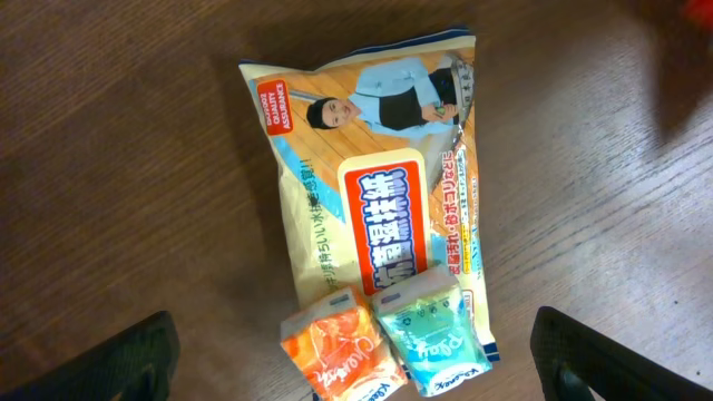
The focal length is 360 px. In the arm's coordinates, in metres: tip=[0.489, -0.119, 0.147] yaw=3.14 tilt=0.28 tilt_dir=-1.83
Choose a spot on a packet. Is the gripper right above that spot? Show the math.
Packet: at (335, 345)
Going straight down, the gripper lands at: (341, 220)
Gap right in the image ≈ -0.004 m
Gap up in the image ≈ -0.072 m
Image right, in the arm's axes = (cos(yaw), sin(yaw)) = (cos(3.14), sin(3.14)) = (-1.000, 0.002)
Image up, in the arm's axes = (-sin(yaw), cos(yaw)) = (-0.002, -1.000)
Move = gap right × image right + gap up × image up = -0.004 × (-1.000, 0.002) + (-0.072) × (-0.002, -1.000) = (0.004, 0.072) m
Goal = tip + move = (0.489, -0.119) + (0.004, 0.072) = (0.493, -0.047) m
Length of the move = √(0.004² + 0.072²) = 0.072 m
Lined up (within 0.02 m)? 0.072 ≥ 0.02, so no
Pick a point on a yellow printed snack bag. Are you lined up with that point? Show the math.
Yellow printed snack bag: at (368, 121)
Going straight down, the gripper lands at: (341, 220)
Gap right in the image ≈ 0.014 m
Gap up in the image ≈ 0.057 m
Image right, in the arm's axes = (cos(yaw), sin(yaw)) = (cos(3.14), sin(3.14)) = (-1.000, 0.002)
Image up, in the arm's axes = (-sin(yaw), cos(yaw)) = (-0.002, -1.000)
Move = gap right × image right + gap up × image up = 0.014 × (-1.000, 0.002) + 0.057 × (-0.002, -1.000) = (-0.014, -0.057) m
Goal = tip + move = (0.489, -0.119) + (-0.014, -0.057) = (0.475, -0.176) m
Length of the move = √((-0.014)² + (-0.057)²) = 0.059 m
Lined up (within 0.02 m)? 0.059 ≥ 0.02, so no
